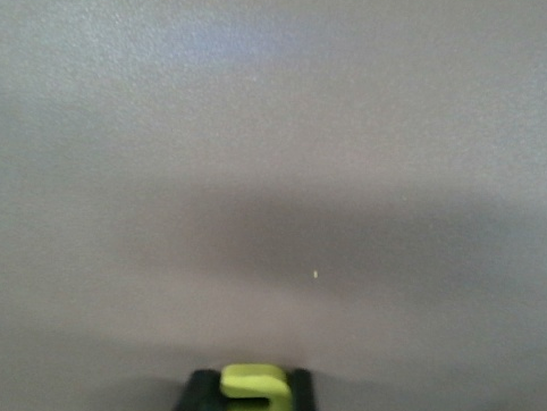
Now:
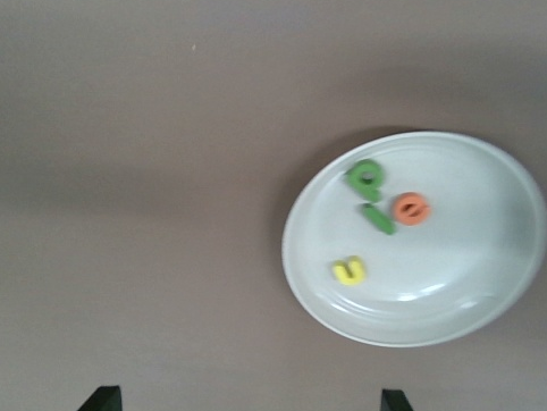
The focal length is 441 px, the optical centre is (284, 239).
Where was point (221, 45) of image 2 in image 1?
[373, 280]
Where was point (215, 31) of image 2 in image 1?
[367, 253]
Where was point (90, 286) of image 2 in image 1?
out of view
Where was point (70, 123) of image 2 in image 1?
[9, 380]
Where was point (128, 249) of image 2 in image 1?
out of view
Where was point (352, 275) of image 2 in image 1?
out of view
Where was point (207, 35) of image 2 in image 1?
[349, 259]
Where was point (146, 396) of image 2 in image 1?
out of view
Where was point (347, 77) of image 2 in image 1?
out of view
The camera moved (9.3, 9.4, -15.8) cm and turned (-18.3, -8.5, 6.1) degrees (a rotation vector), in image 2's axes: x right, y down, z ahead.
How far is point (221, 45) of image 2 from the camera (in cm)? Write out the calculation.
Same point in image 1: (373, 280)
Lens distortion: small
Without the rotation = (373, 280) rotated by (18.3, 8.5, -6.1) degrees = (444, 122)
Shift in x = 444 - 221 = 223 px
Pixels from centre = 444 - 284 = 160 px
Depth = (focal length · move right - pixels from centre · move ahead) / shift = (441 · 9.3 - 160 · (-15.8)) / 223 = (4101.3 - (-2528)) / 223 = 6629.3 / 223 = 29.7 cm
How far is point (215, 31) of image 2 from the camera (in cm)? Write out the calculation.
Same point in image 1: (367, 253)
Lens distortion: small
Without the rotation = (367, 253) rotated by (18.3, 8.5, -6.1) degrees = (436, 92)
Shift in x = 436 - 215 = 221 px
Pixels from centre = 436 - 284 = 152 px
Depth = (focal length · move right - pixels from centre · move ahead) / shift = (441 · 9.3 - 152 · (-15.8)) / 221 = (4101.3 - (-2401.6)) / 221 = 6502.9 / 221 = 29.4 cm
